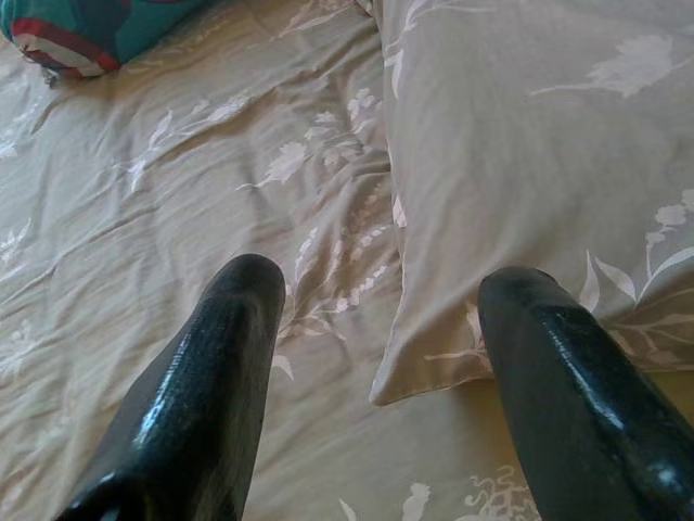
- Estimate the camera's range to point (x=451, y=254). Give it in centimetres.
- 29.9 cm
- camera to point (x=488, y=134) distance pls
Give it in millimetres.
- 342 mm
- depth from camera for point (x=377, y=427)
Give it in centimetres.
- 35.7 cm
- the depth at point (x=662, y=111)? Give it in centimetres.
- 29.8 cm
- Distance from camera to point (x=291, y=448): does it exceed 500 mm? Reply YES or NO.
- NO
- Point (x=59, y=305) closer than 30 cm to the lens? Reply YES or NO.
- NO
